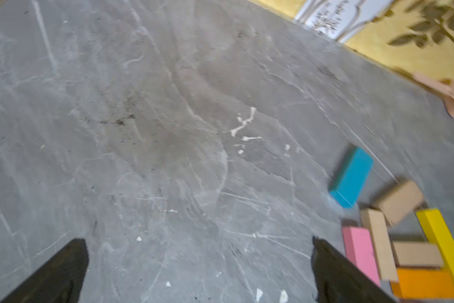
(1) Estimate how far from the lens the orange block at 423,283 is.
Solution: 0.286 meters.
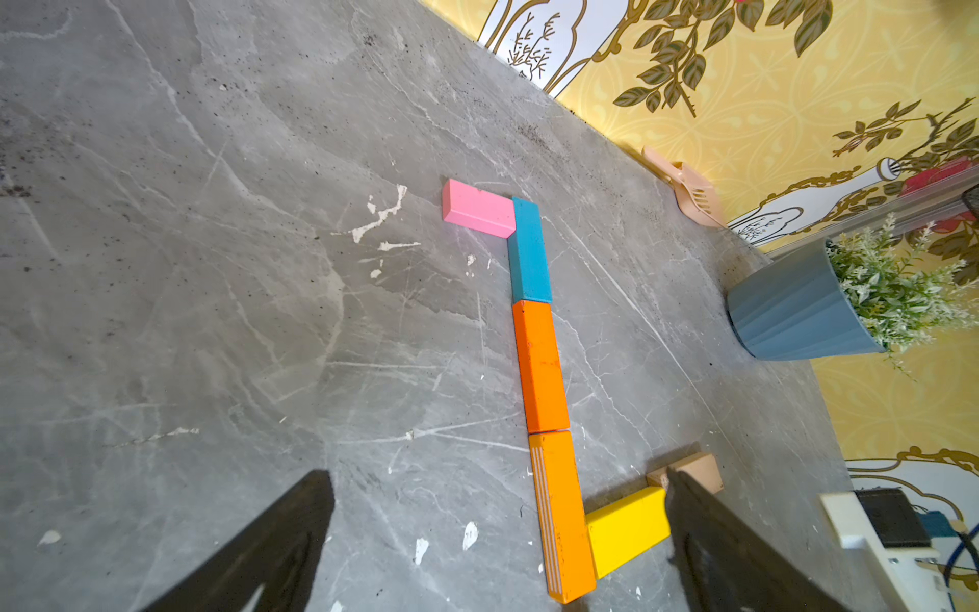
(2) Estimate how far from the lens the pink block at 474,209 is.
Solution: 0.264 meters.
